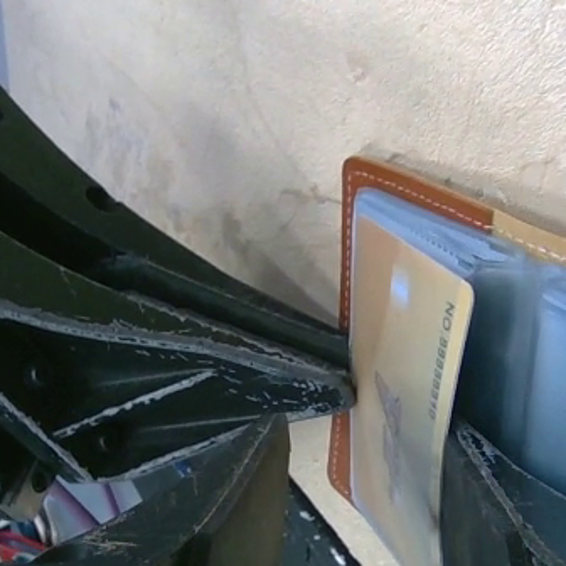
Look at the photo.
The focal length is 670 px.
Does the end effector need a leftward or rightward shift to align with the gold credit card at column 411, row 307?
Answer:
Right.
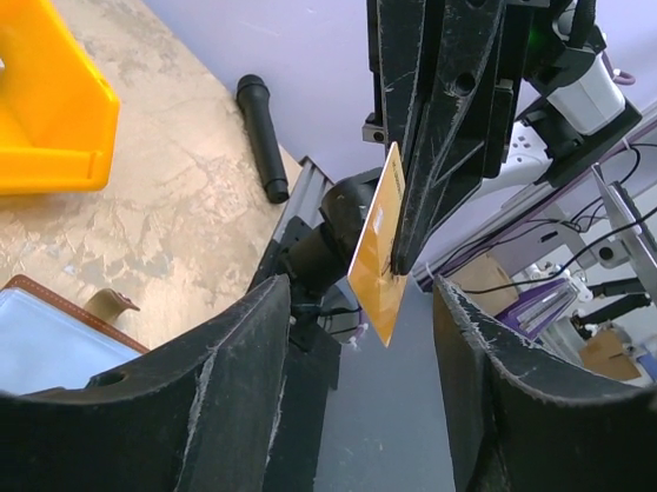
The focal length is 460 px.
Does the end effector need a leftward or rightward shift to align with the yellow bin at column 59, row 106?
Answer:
Left.
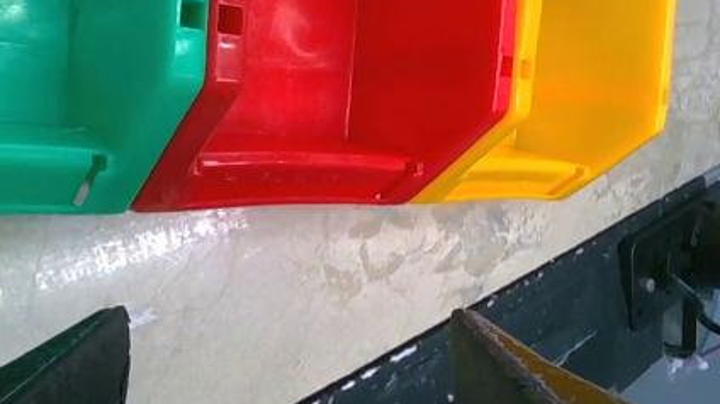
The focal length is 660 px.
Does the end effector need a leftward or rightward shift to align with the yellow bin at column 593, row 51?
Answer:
Right.
